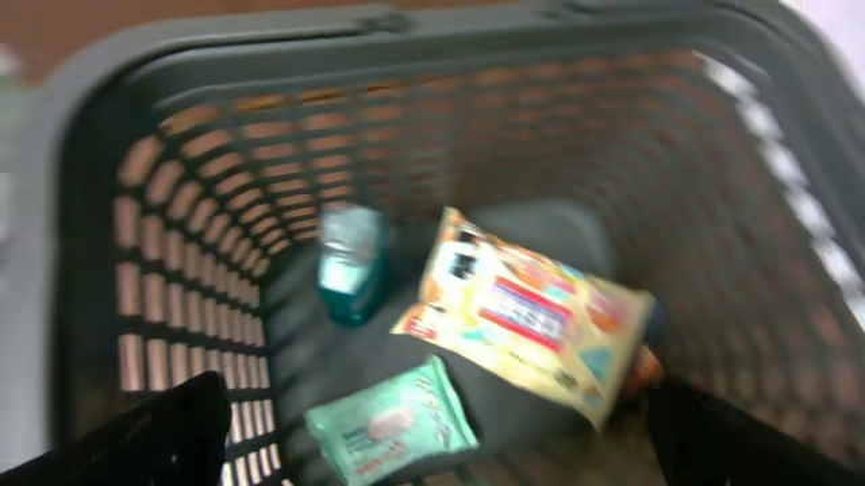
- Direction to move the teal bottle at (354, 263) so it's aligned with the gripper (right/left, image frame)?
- Right.
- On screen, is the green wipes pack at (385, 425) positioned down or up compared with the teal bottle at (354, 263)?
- Down.
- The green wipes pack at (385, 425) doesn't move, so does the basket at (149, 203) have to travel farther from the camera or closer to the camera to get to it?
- Farther.
